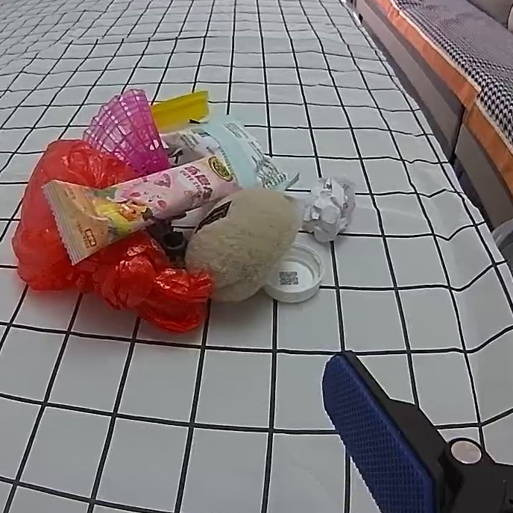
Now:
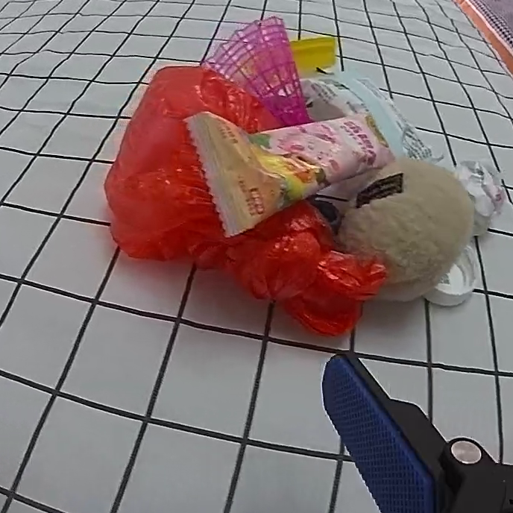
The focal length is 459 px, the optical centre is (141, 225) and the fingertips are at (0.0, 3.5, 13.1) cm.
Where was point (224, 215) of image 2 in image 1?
[70, 250]
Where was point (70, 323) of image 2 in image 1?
out of view
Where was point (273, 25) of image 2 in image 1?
[130, 98]
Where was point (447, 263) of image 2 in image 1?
[266, 266]
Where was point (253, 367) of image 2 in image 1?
[122, 362]
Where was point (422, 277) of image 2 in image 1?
[242, 279]
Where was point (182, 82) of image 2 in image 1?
[57, 154]
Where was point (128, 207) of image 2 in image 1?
[26, 253]
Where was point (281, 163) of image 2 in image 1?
[114, 208]
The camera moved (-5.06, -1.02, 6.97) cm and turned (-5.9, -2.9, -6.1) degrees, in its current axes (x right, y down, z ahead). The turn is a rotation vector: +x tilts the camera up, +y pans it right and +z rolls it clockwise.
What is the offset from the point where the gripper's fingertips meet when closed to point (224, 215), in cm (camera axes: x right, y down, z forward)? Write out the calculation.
Same point in image 1: (70, 250)
Lens distortion: small
With the camera's turn undone = (70, 250) rotated by (5.9, 2.9, 6.1) degrees = (94, 196)
Parallax in x = 94 - 224 = -130 px
Pixels from centre = 94 - 141 = -47 px
Depth = (focal length * move right - pixels from centre * move ahead) / parallax = (459 * (-5.06) - (-47) * 6.97) / (-130) = (-2322.54 - (-327.59)) / (-130) = -1994.95 / (-130) = 15.3 cm
Right of the camera = (x - centre x) * depth / focal length = (224 - 141) * 15.3 / 459 = 2.8 cm
Down from the camera = (y - centre y) * depth / focal length = (215 - 225) * 15.3 / 459 = -0.3 cm
From the fingertips = (right, down, depth) - fingertips = (2.8, -0.3, 15.3) - (0.0, 3.5, 13.1) = (2.8, -3.8, 2.2) cm
If I closed now, would that point be between the fingertips? no
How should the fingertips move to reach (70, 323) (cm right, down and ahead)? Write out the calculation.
Same point in image 1: out of view, so can't triangulate
Estimated depth ≈ 20.1 cm
Right of the camera = (x - centre x) * depth / focal length = (70 - 141) * 20.1 / 459 = -3.1 cm
Down from the camera = (y - centre y) * depth / focal length = (323 - 225) * 20.1 / 459 = 4.3 cm
From the fingertips = (right, down, depth) - fingertips = (-3.1, 4.3, 20.1) - (0.0, 3.5, 13.1) = (-3.1, 0.8, 7.0) cm
If I closed now, would that point be between the fingertips? no
